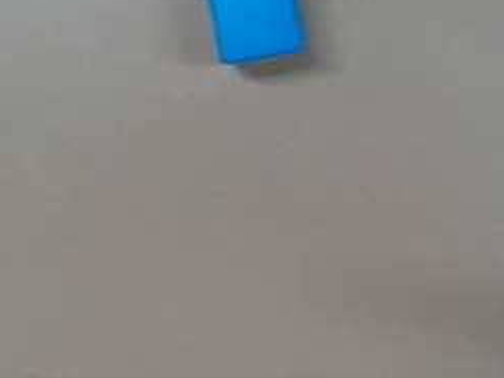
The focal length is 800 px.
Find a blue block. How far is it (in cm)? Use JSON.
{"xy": [253, 5], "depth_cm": 46.3}
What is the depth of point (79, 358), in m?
0.579
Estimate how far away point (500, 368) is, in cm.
55.0
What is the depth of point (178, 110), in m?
0.529
